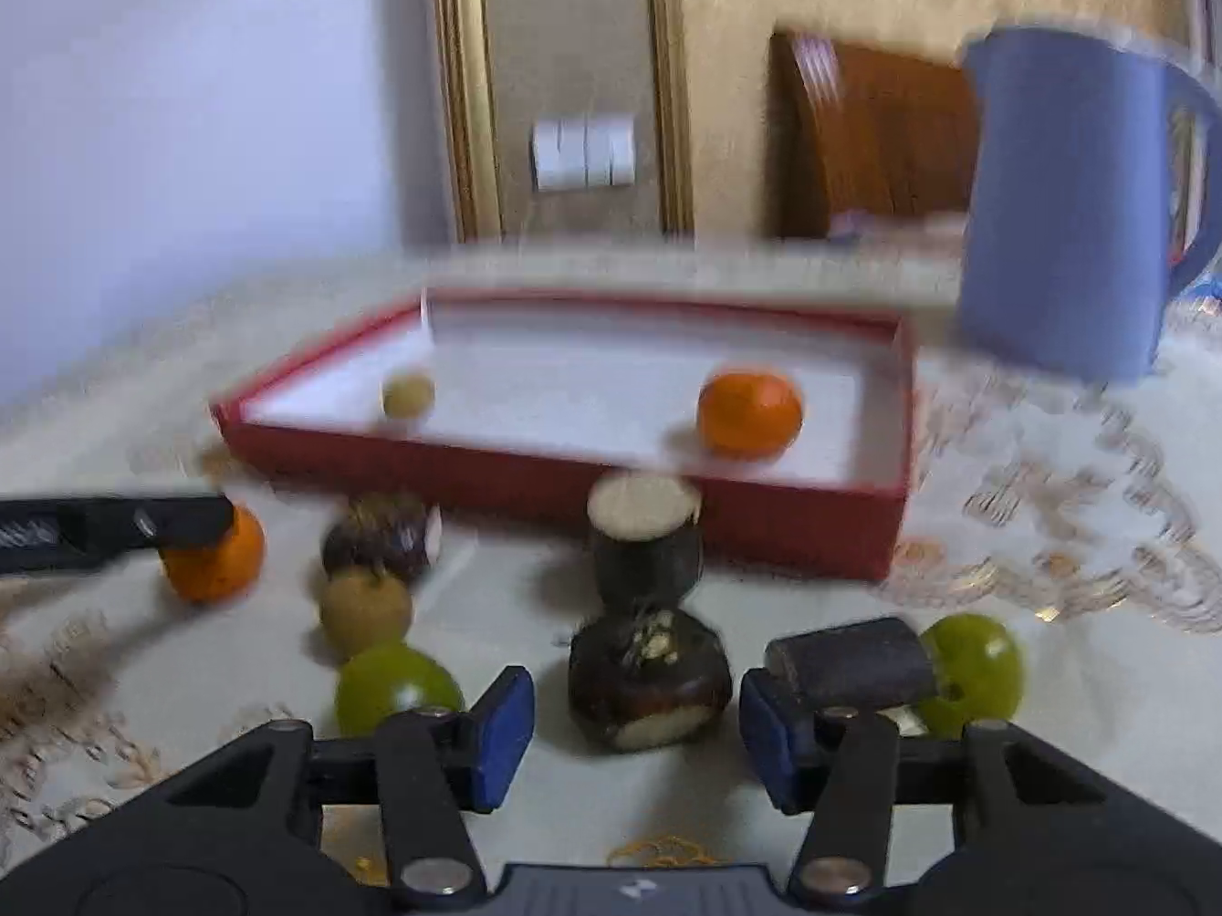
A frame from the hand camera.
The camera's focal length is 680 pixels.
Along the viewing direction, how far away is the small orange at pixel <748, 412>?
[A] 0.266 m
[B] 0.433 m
[A] 0.266 m
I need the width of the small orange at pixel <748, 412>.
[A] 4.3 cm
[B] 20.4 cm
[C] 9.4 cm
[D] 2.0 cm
[A] 4.3 cm
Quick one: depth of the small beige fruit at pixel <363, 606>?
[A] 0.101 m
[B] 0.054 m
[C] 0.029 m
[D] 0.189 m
[D] 0.189 m
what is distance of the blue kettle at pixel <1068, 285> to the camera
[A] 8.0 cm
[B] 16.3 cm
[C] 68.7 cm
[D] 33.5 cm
[D] 33.5 cm
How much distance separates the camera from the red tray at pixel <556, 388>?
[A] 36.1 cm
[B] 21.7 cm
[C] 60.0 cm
[A] 36.1 cm
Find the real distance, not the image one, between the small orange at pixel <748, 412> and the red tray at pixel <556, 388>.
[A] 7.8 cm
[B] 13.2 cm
[B] 13.2 cm
